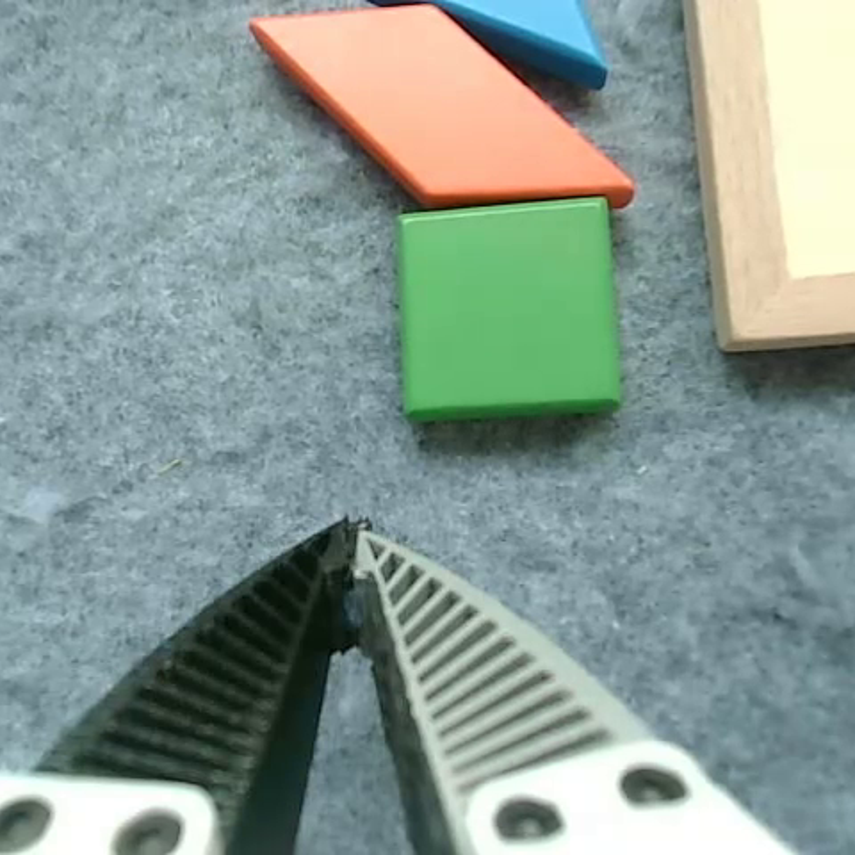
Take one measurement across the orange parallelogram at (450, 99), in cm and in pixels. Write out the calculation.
Real size ≈ 2.6 cm
Edge pixels: (387, 169), (490, 56)
Apparent size = √((490 - 387)² + (169 - 56)²) = 153 px
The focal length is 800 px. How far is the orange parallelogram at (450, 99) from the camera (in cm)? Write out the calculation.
Distance from the camera = focal length × real size / apparent size = 800 × 2.6 / 153 = 13.6 cm
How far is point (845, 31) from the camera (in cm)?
13.3
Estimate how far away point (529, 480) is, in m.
0.136
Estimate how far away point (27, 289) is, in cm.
15.5
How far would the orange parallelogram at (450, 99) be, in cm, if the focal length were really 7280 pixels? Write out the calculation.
Distance from the camera = focal length × real size / apparent size = 7280 × 2.6 / 153 = 123.7 cm
